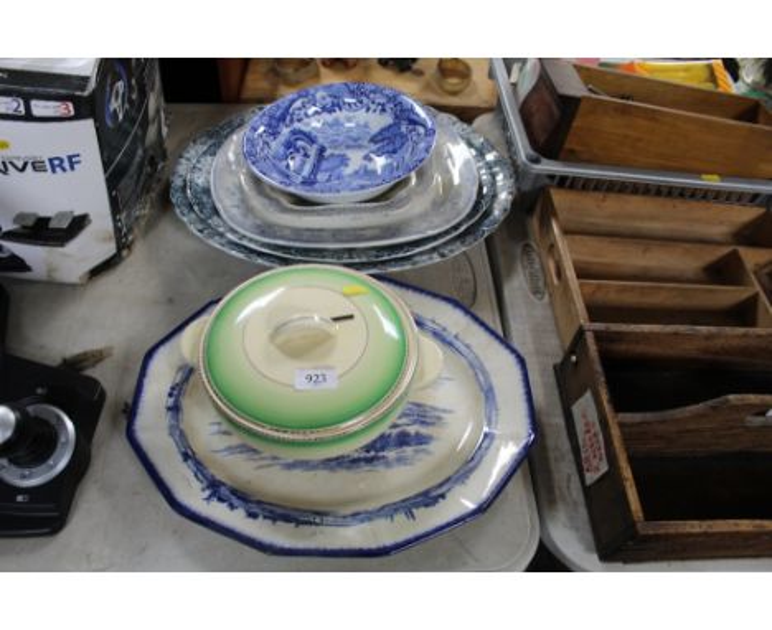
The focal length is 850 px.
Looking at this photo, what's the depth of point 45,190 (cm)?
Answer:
91.9 cm
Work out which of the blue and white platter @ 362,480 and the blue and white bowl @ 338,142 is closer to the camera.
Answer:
the blue and white platter
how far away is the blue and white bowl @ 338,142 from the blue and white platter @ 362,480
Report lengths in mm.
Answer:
455 mm
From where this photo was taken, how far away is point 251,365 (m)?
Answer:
0.788 m
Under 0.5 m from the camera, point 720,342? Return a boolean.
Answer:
false
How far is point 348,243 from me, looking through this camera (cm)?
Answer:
97.9 cm
